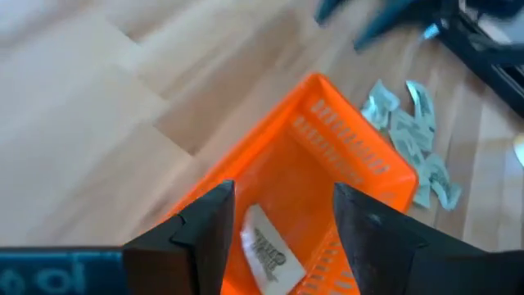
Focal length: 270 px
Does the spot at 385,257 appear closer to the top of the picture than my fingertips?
No.
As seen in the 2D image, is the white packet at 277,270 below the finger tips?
Yes.
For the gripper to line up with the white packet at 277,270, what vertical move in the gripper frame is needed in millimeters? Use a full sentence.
Measured in the wrist cam image, the white packet at 277,270's vertical distance from the end effector's aim line is 85 millimeters down.
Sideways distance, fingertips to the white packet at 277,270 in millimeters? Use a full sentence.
The lateral move that lines the hand up with the white packet at 277,270 is 1 millimeter to the left.
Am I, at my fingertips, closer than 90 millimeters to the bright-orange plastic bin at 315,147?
no
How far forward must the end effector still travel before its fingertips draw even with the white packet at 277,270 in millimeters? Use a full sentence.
Only counting the approach direction, the white packet at 277,270 is forward of the fingertip plane by 48 millimeters.
